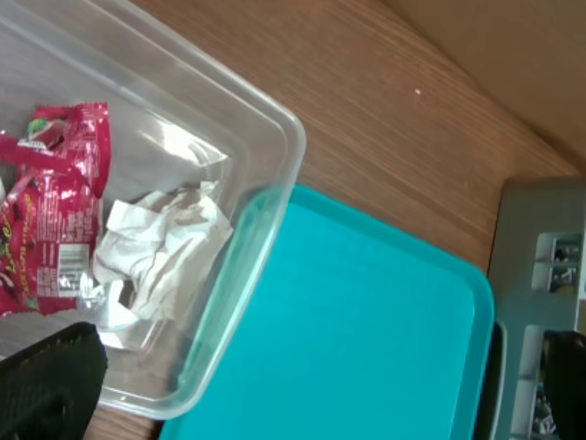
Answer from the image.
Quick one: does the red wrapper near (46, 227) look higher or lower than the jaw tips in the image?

Higher

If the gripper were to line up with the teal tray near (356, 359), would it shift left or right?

Right

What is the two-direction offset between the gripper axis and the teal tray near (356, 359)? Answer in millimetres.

26 millimetres right, 251 millimetres down

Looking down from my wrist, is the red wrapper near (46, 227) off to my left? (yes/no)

Yes

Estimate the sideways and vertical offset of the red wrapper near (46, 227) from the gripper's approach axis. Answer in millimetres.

173 millimetres left, 78 millimetres down

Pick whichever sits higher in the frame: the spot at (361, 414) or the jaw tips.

The jaw tips

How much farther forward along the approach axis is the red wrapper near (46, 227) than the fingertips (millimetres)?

Approx. 173 millimetres

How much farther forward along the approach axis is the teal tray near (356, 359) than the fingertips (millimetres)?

Approx. 233 millimetres

